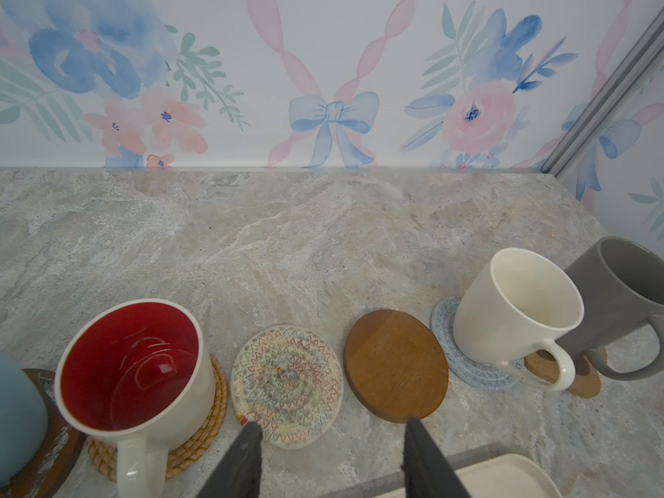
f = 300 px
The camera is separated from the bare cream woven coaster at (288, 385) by 27.6 centimetres.
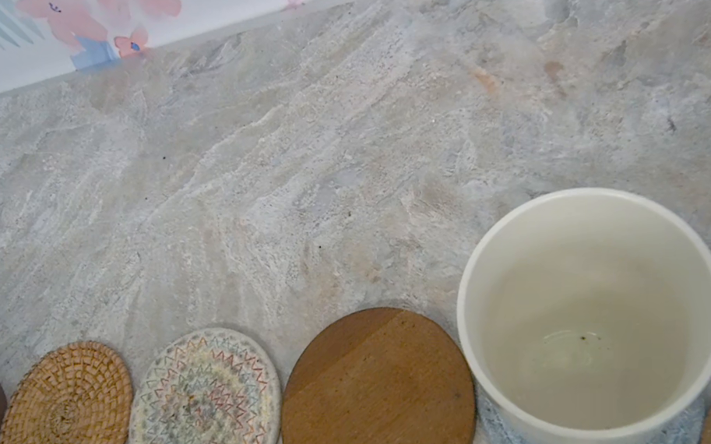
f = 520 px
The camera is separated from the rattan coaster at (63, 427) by 34.0 centimetres.
